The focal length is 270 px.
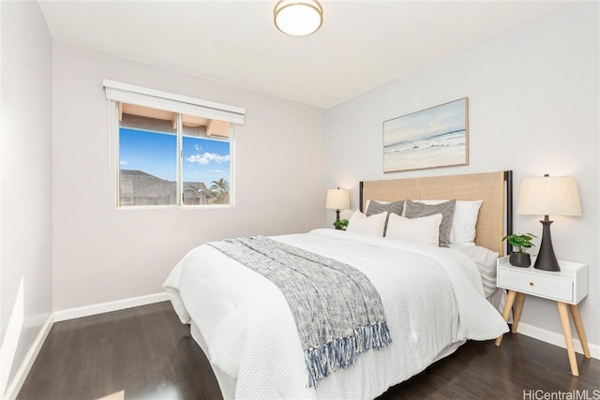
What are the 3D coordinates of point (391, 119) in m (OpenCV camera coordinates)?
(1.15, -1.01, 3.44)

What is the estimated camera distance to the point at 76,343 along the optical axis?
7.18 ft

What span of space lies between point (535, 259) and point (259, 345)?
7.08 feet

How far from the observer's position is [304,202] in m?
4.29

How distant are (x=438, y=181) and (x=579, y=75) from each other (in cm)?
129

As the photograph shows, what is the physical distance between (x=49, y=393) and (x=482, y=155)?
372 centimetres

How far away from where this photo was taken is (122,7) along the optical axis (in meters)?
2.15

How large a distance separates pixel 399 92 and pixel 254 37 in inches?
72.8

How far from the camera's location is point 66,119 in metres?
2.62

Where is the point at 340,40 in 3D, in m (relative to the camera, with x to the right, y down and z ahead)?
(0.38, -1.49, 2.56)

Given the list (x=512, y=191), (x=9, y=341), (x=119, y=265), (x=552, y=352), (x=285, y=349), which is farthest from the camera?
(x=119, y=265)

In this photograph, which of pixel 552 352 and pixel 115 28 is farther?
pixel 115 28

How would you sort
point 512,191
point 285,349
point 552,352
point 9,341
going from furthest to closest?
point 512,191 > point 552,352 > point 9,341 > point 285,349

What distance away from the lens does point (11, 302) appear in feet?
5.10

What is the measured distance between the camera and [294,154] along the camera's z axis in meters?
4.17

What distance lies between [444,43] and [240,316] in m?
2.95

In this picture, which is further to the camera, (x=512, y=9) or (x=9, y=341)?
(x=512, y=9)

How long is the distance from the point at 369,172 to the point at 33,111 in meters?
3.42

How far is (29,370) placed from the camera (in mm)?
1816

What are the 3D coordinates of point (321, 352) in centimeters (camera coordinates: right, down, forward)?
(9, 69, 123)

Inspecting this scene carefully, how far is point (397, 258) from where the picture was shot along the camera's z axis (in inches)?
73.0

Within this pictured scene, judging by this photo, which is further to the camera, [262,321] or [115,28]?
[115,28]

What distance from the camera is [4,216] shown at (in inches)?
58.1
